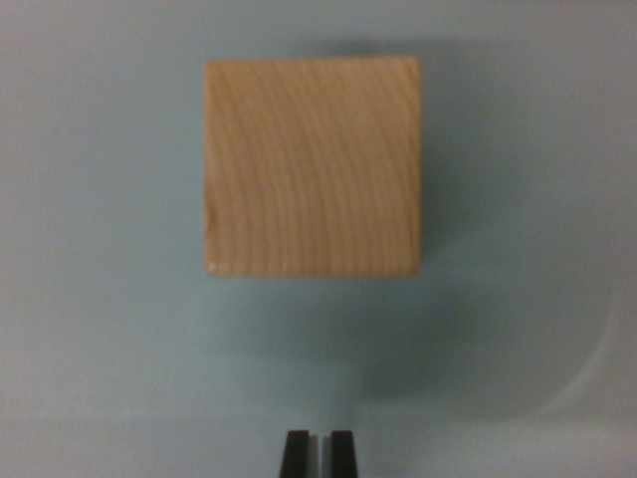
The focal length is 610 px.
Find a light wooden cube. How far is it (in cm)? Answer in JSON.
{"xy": [313, 167], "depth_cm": 12.1}
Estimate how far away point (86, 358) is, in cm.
16.6
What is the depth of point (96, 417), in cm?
16.6
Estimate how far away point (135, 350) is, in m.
0.166
